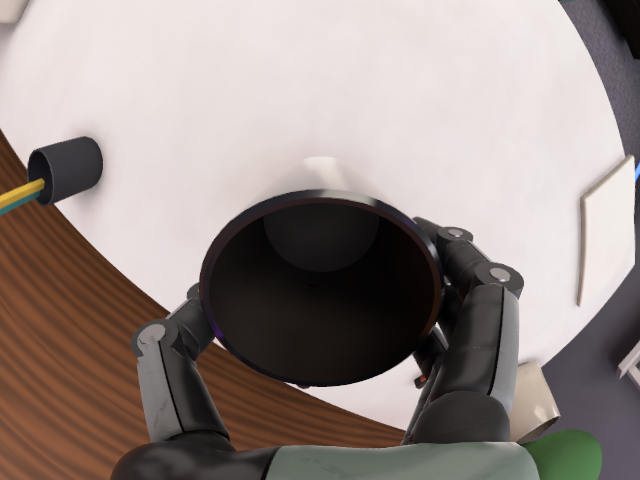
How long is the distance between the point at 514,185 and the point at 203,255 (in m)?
0.37

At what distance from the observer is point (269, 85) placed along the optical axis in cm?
20.8

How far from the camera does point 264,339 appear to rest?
0.387ft

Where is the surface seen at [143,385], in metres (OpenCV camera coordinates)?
(-0.055, 0.046, 0.061)

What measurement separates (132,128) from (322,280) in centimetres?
25.6

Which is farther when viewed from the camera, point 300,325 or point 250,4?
point 250,4

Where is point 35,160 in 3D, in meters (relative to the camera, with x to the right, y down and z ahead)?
(-0.312, -0.087, 0.157)

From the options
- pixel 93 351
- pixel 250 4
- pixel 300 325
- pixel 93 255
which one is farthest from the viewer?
pixel 93 255

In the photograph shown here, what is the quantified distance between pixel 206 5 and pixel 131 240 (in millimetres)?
283

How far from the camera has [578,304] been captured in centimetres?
31.5

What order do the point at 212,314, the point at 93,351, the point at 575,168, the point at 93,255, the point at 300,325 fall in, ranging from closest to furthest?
the point at 212,314 → the point at 300,325 → the point at 575,168 → the point at 93,351 → the point at 93,255

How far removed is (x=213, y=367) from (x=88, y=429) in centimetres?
30.4

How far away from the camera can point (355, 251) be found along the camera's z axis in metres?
0.18

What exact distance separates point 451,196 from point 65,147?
41.7 cm

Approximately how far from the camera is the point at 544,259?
0.28m

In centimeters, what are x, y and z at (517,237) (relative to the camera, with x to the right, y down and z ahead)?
(25.0, -0.3, 26.9)

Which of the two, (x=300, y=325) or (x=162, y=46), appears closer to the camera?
(x=300, y=325)

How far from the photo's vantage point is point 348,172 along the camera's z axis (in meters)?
0.11

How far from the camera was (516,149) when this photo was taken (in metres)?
0.22

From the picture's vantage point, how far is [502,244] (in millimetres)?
273

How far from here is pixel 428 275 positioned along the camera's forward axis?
90 millimetres

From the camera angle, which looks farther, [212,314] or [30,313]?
[30,313]

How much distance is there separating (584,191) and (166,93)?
0.54 meters
